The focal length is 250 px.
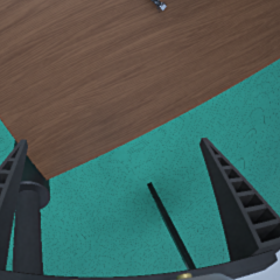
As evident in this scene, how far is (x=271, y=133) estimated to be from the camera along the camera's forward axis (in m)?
2.163

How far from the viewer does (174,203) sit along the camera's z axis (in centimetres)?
216.9

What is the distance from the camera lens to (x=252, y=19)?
0.426 m

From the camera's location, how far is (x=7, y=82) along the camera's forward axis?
0.335 metres

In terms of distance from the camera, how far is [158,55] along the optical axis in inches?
15.74

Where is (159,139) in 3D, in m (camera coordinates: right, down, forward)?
(0.131, -0.003, 1.688)

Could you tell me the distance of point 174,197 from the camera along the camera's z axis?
211.8 centimetres

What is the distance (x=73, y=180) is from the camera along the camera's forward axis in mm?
1636

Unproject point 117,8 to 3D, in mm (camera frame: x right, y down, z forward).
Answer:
(-29, -197, 334)

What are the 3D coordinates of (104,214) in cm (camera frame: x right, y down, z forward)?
(-27.2, 60.7, 193.9)

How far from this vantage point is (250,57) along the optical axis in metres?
0.473

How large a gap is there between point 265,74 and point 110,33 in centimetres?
176.3

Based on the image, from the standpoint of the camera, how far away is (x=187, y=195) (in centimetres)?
216.6
